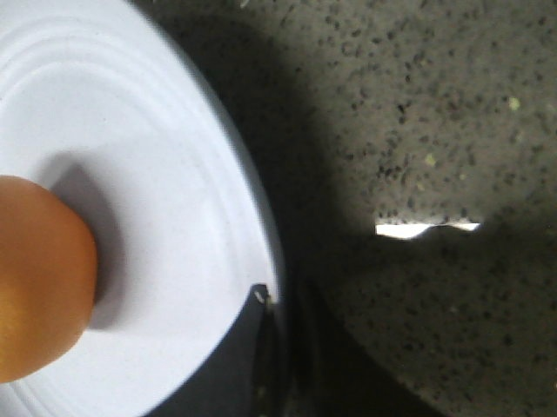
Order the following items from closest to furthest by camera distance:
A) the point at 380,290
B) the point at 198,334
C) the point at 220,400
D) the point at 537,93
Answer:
the point at 220,400
the point at 537,93
the point at 380,290
the point at 198,334

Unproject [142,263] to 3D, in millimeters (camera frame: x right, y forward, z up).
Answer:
(-48, 154, -23)

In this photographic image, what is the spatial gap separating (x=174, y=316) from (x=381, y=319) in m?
0.071

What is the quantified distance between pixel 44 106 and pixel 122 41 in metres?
0.052

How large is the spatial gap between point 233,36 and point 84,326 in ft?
0.379

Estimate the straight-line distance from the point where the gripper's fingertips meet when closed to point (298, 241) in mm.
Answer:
26

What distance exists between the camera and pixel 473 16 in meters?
0.101

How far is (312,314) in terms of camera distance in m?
0.093

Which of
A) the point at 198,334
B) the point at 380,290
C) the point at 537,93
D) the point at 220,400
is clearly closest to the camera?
the point at 220,400

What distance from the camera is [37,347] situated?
13.8 cm

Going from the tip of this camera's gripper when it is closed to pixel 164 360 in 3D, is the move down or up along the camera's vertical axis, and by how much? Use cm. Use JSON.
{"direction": "down", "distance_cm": 2.6}

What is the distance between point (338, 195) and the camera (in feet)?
0.411

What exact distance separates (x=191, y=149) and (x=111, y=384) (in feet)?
0.331

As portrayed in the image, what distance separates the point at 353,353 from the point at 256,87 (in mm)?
88

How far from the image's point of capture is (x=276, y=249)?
11.0cm

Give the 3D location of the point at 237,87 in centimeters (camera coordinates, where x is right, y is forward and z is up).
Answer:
(-1.3, 14.0, 3.6)

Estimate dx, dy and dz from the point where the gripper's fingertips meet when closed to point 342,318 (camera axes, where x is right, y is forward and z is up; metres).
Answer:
(0.017, 0.013, -0.004)

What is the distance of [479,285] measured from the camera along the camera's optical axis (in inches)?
4.21

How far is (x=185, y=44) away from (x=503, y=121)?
10.4 cm

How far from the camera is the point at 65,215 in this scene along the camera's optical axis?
0.516 feet

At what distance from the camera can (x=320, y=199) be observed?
0.421 ft

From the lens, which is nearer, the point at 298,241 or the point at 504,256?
the point at 504,256

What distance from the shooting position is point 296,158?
0.131 meters

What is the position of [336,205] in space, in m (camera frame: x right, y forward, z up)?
(0.018, 0.126, -0.002)

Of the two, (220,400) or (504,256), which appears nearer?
(220,400)

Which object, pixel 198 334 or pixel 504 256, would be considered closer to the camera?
pixel 504 256

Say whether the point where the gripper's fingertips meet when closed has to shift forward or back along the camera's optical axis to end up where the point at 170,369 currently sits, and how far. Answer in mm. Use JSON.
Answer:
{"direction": "forward", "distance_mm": 35}
